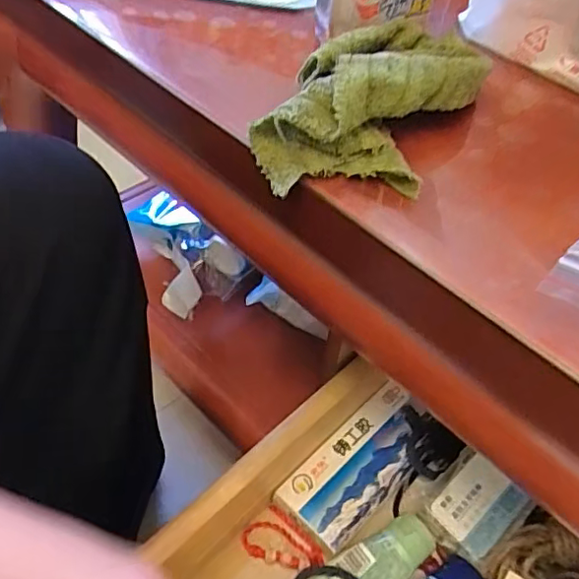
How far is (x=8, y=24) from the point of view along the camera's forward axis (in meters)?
0.484

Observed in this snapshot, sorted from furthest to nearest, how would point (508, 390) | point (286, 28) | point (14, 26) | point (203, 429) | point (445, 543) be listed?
point (203, 429) > point (14, 26) > point (445, 543) > point (286, 28) > point (508, 390)

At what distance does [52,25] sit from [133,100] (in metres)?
0.092

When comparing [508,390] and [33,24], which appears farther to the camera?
[33,24]

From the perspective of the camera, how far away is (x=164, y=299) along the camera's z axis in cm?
63.0

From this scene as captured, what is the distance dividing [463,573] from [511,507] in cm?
5.8

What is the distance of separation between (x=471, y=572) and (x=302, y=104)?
338 mm

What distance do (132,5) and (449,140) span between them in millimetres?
242

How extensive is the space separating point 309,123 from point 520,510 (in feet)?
1.051

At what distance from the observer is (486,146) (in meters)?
0.339

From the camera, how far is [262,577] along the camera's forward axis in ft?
1.382

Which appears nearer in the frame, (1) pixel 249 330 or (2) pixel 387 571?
(2) pixel 387 571

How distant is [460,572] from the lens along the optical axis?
408mm

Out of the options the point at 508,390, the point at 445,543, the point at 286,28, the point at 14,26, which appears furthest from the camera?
the point at 14,26

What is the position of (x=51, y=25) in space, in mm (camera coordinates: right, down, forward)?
(-172, -192, 420)

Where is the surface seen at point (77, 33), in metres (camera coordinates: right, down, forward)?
(-0.143, -0.172, 0.390)

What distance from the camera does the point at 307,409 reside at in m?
0.418

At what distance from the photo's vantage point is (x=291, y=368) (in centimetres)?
62.7

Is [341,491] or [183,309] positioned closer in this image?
[341,491]

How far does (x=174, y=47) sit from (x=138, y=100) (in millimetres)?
43

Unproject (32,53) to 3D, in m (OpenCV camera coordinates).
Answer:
(-0.216, -0.198, 0.488)

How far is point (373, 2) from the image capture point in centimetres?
33.7

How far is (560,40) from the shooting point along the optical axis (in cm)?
35.7
